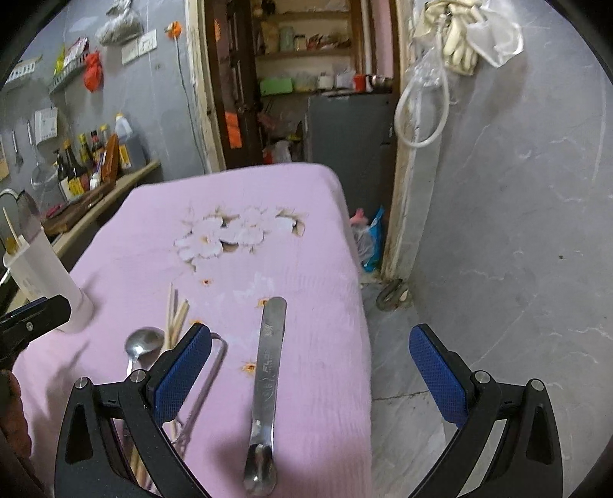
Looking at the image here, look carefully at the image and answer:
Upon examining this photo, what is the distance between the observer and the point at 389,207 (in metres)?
0.993

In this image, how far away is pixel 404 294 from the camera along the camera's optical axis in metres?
1.082

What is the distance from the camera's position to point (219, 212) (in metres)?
0.351

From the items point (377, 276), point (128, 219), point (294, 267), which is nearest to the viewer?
point (294, 267)

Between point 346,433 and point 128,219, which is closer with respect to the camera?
point 346,433

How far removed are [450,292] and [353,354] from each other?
714mm

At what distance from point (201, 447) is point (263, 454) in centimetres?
4.6

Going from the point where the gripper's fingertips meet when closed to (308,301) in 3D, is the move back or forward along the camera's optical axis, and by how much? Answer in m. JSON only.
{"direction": "forward", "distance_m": 0.077}

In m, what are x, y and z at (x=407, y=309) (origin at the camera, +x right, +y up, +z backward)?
(0.483, -0.245, -1.054)

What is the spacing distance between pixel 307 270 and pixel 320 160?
1.011 meters

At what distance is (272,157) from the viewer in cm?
160.0

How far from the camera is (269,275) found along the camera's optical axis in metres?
0.234

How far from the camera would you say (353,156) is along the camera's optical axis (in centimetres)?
109.9

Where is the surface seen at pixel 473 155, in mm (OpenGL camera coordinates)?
(468, 292, -499)

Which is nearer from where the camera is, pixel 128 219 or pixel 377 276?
pixel 128 219

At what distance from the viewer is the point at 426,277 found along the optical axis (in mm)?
922

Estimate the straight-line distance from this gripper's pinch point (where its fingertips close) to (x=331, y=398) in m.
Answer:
0.063

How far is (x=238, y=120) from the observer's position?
1.295 m

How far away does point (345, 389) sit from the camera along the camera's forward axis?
14.8 cm

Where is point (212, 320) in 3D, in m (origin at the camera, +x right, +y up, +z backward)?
(-0.086, -0.055, -0.194)

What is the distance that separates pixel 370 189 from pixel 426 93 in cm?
69.5

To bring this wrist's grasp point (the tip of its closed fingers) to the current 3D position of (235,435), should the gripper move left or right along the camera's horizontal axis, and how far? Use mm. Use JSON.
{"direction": "left", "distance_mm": 50}

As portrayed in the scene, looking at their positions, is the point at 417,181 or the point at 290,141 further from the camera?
the point at 290,141

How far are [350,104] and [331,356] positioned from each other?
3.664ft

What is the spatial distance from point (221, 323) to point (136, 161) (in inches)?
33.12

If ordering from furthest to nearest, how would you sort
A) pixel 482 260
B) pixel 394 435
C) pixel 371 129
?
pixel 371 129 → pixel 394 435 → pixel 482 260

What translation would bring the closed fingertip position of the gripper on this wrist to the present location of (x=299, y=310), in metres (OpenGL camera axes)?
(-0.009, -0.008, -0.071)
